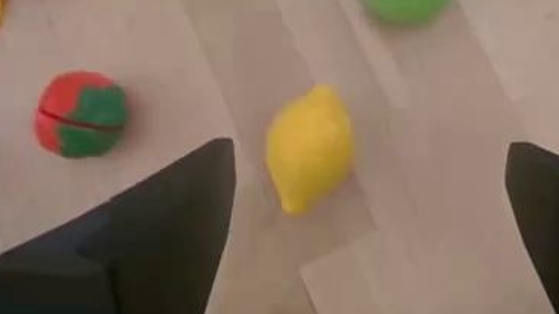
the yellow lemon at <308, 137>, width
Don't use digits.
four centimetres
